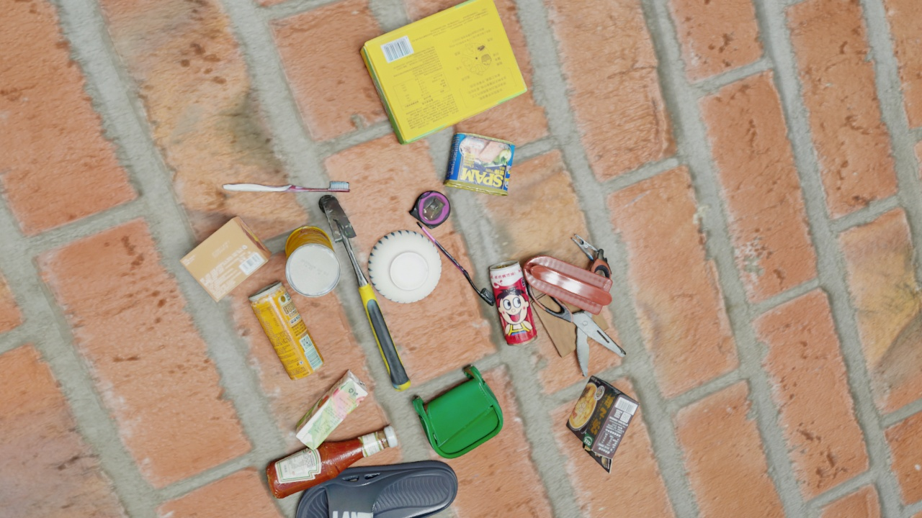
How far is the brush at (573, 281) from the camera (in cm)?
105.4
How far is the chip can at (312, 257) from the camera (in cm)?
92.3
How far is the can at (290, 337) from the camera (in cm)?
100.4
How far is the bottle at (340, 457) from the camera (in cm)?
104.4
